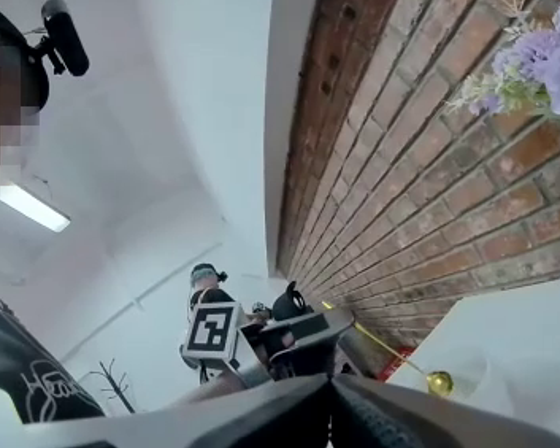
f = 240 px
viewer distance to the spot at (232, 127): 901 mm
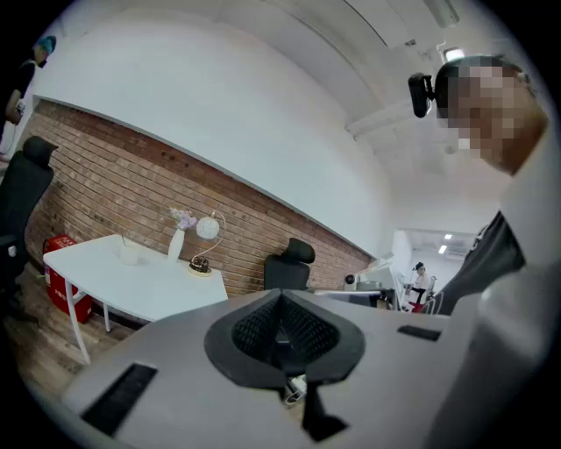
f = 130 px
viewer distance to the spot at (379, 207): 2072 mm
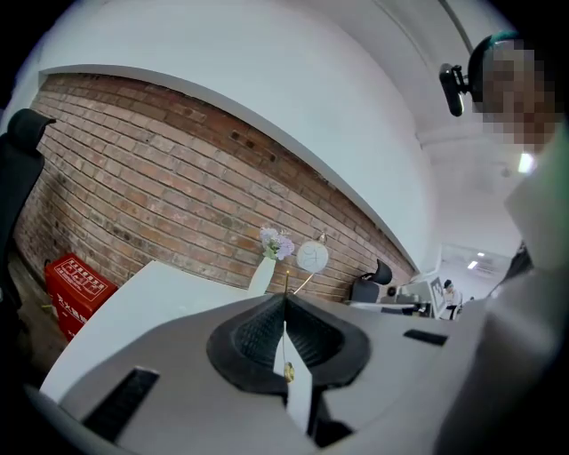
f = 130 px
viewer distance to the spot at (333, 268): 851 mm
